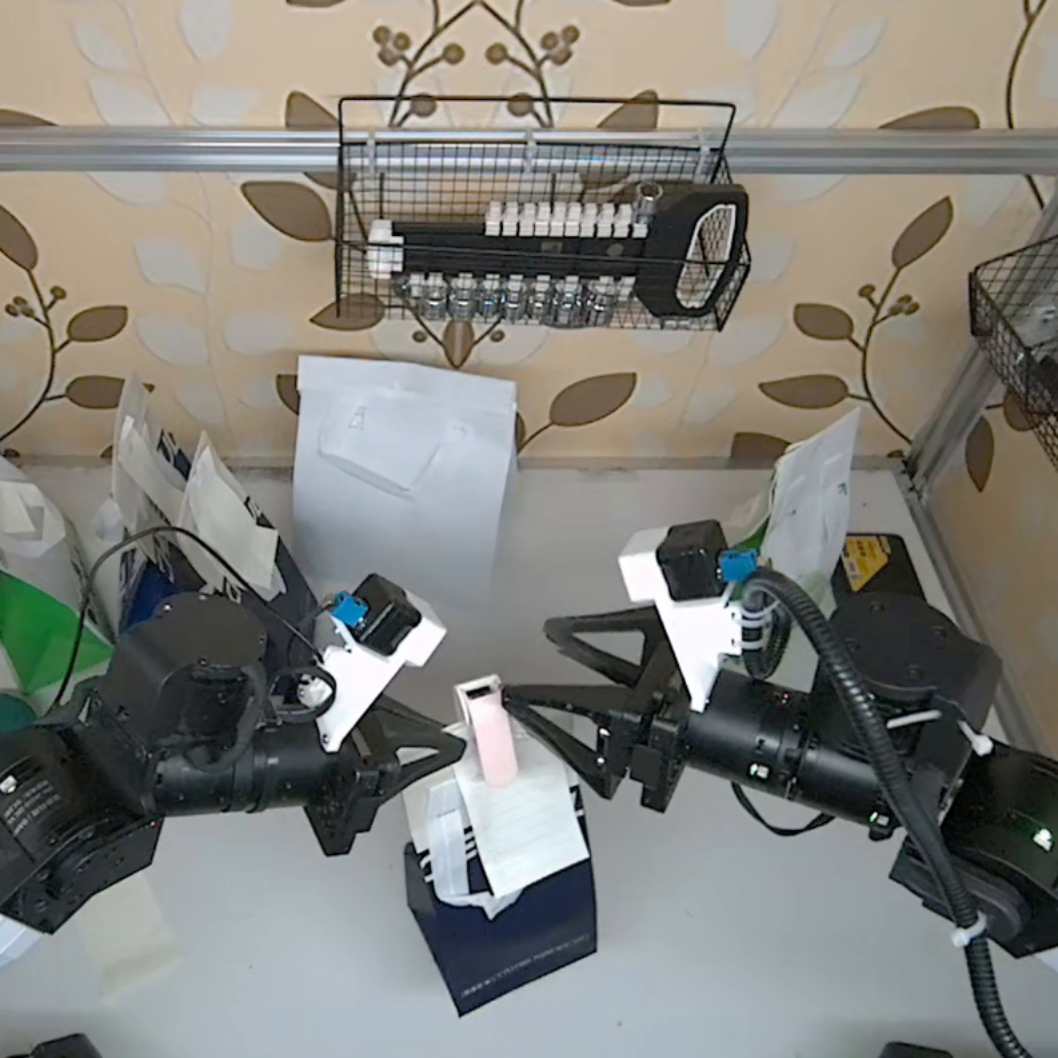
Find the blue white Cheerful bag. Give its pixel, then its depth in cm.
(150, 483), 91.7 cm
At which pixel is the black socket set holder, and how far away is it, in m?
(673, 247), 0.848 m
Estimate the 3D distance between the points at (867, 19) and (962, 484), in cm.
57.6
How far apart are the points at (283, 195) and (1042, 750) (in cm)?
97.1
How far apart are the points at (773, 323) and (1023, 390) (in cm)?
31.5
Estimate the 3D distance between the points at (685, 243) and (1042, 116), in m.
0.393
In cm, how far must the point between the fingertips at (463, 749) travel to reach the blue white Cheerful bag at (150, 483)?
45.4
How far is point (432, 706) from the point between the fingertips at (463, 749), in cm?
4.1
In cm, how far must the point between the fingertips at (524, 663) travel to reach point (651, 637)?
7.4
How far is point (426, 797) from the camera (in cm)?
61.3
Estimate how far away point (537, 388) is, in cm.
117.7
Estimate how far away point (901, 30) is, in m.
0.860
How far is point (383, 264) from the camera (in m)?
0.848
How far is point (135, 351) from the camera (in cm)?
113.9
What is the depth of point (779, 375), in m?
1.159
